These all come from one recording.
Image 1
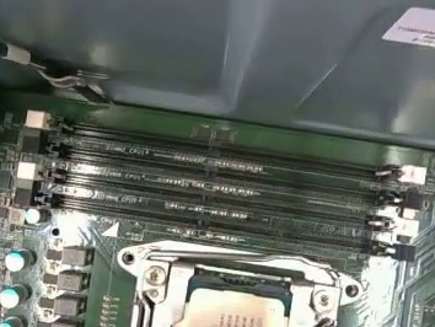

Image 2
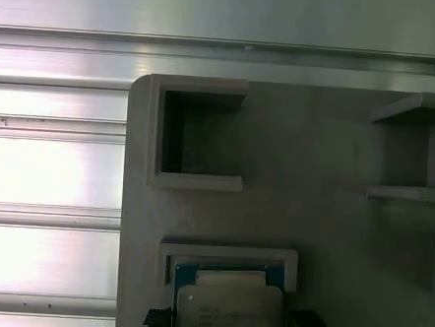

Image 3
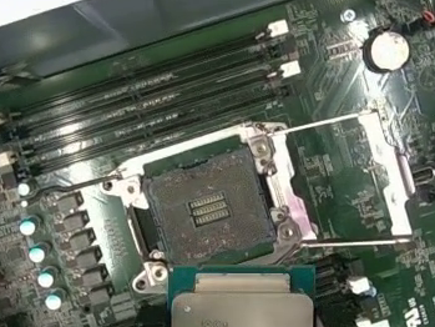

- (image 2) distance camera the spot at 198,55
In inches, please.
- 7.0 inches
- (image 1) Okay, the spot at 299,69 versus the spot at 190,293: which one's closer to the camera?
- the spot at 299,69
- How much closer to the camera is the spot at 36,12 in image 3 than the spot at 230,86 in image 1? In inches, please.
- 2.4 inches
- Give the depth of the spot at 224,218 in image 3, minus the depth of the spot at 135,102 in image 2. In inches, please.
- 3.7 inches
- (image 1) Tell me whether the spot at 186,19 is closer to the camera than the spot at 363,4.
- no
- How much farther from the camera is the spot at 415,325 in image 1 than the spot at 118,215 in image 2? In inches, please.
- 1.2 inches
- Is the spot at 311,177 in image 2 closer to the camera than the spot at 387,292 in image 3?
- yes
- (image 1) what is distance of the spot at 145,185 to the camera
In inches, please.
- 8.0 inches
